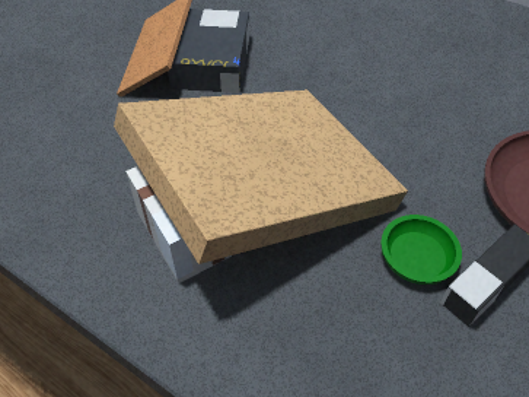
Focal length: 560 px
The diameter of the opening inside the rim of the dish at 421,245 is 0.053 m.
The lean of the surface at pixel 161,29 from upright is 55°.
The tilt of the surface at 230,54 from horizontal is 1°.
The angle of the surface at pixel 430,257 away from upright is 90°.
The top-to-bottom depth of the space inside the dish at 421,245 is 0.011 m.
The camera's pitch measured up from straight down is 37°.
